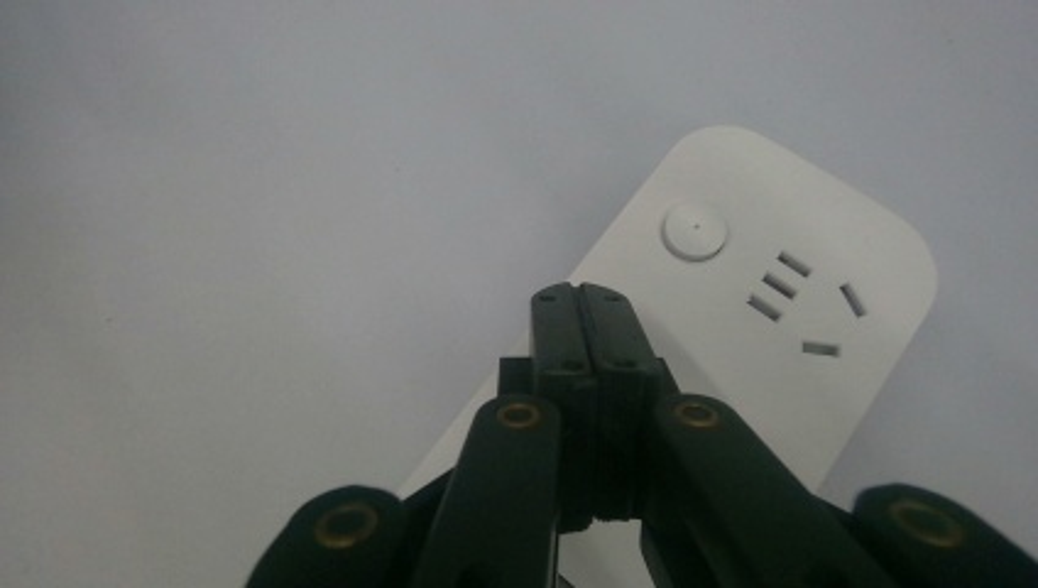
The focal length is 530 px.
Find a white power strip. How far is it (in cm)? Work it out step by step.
Pixel: (772, 273)
Edge pixels: (643, 187), (886, 378)
Span in pixels = sqrt((886 - 643)**2 + (378 - 187)**2) = 309 px
Physical span ~ 6.6 cm
Depth = focal length * physical span / span in pixels = 530 * 6.6 / 309 = 11.3 cm
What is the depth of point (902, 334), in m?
0.11
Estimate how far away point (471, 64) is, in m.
0.18
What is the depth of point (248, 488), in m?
0.14
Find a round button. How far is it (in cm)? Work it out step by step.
Pixel: (694, 224)
Edge pixels: (662, 232), (725, 232)
Span in pixels = 725 - 662 = 63 px
Physical span ~ 1.4 cm
Depth = focal length * physical span / span in pixels = 530 * 1.4 / 63 = 11.8 cm
